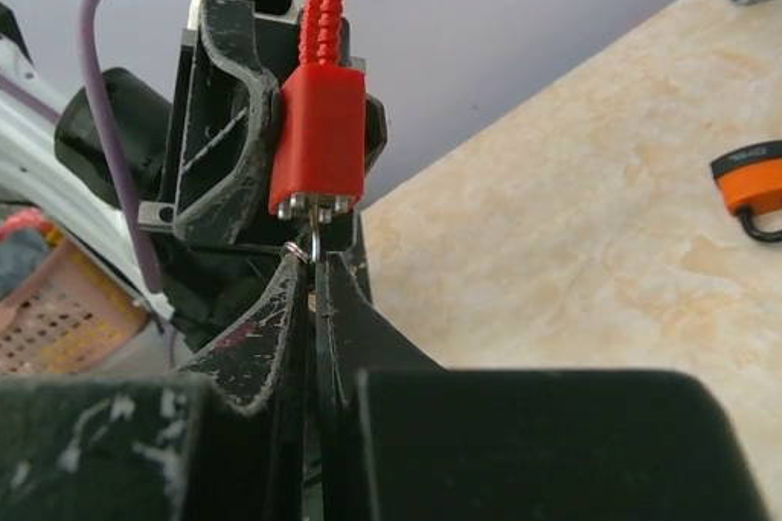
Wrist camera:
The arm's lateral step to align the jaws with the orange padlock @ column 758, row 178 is 26.6 centimeters right.
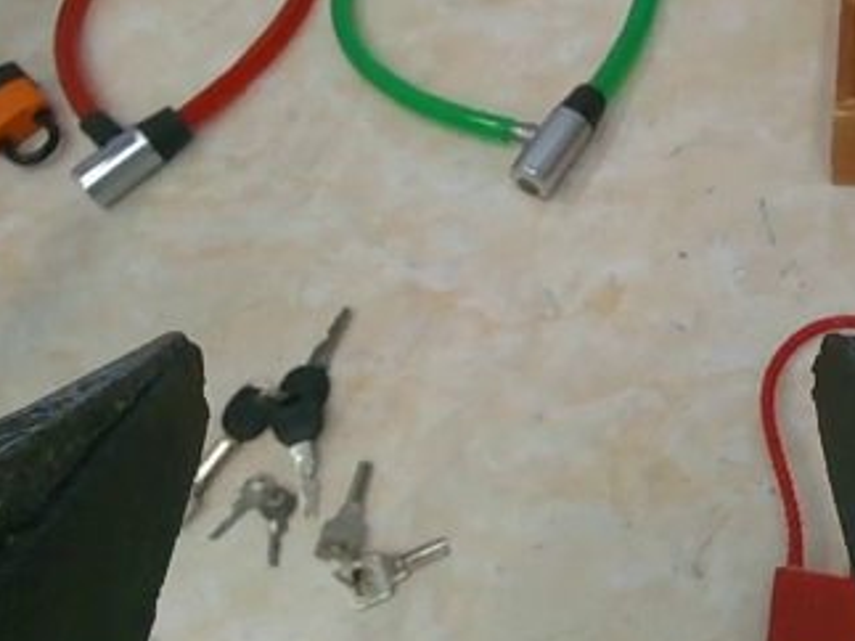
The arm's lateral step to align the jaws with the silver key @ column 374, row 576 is 6.0 centimeters left.
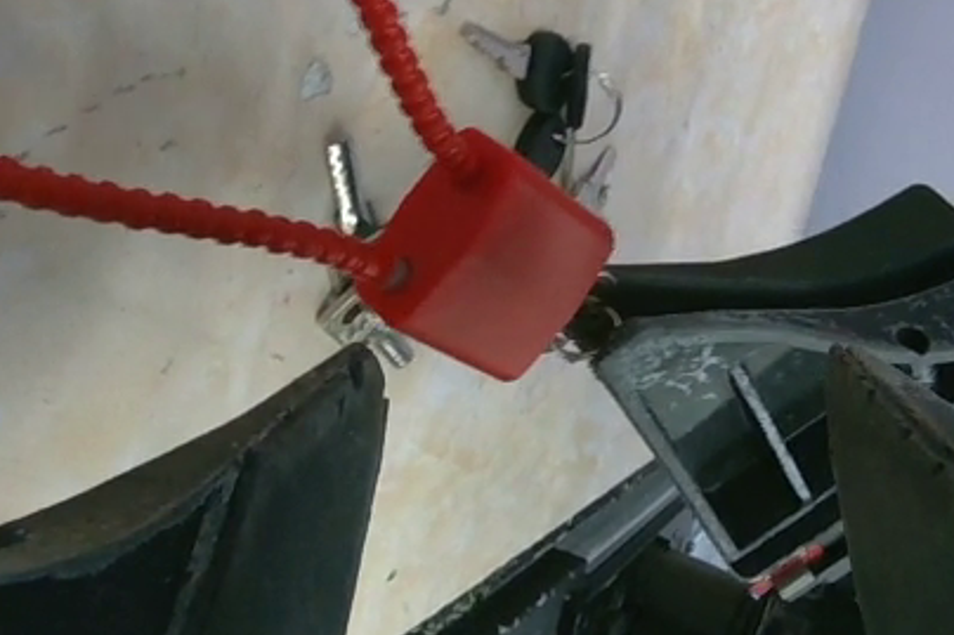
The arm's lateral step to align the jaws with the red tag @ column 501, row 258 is 1.6 centimeters left.
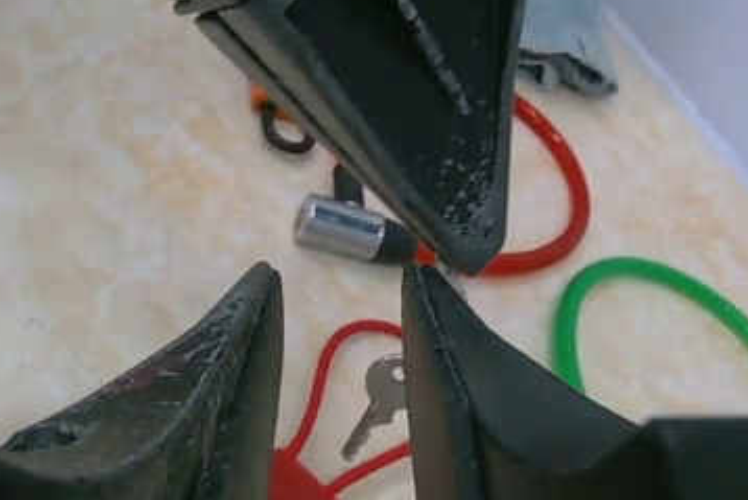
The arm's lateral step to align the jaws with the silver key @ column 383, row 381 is 1.1 centimeters right.
